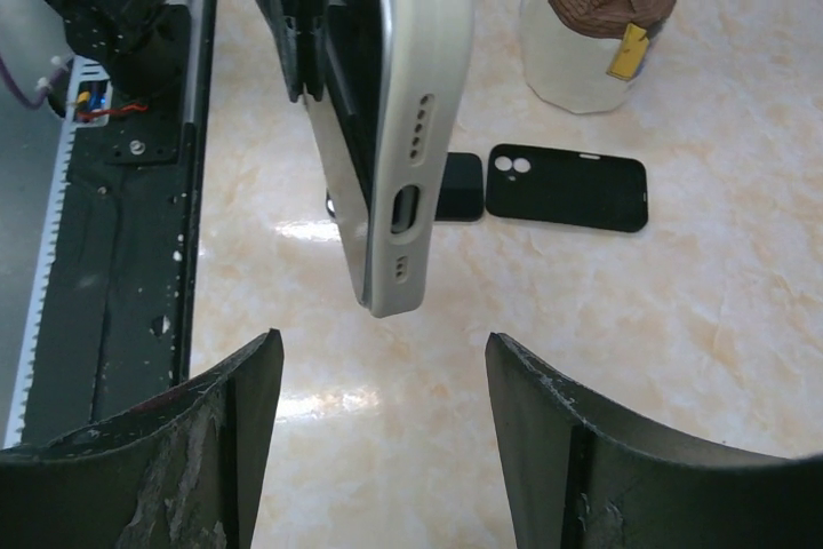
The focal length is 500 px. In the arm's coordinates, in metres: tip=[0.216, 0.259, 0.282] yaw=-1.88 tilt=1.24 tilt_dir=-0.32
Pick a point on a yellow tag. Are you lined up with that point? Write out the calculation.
Yellow tag: at (628, 60)
Going straight down, the gripper lands at: (384, 346)
Gap right in the picture ~ 0.213 m
Gap up in the picture ~ 0.301 m
Picture right, in the arm's axes = (cos(yaw), sin(yaw)) = (cos(-1.88), sin(-1.88)) = (-0.304, -0.953)
Picture up, in the arm's axes = (-sin(yaw), cos(yaw)) = (0.953, -0.304)
Move = gap right * picture right + gap up * picture up = 0.213 * (-0.304, -0.953) + 0.301 * (0.953, -0.304) = (0.222, -0.294) m
New position = tip + move = (0.216, 0.259) + (0.222, -0.294) = (0.438, -0.035) m
Distance to move = sqrt(0.222**2 + (-0.294)**2) = 0.368 m
Lined up (within 0.02 m)? 0.368 >= 0.02, so no
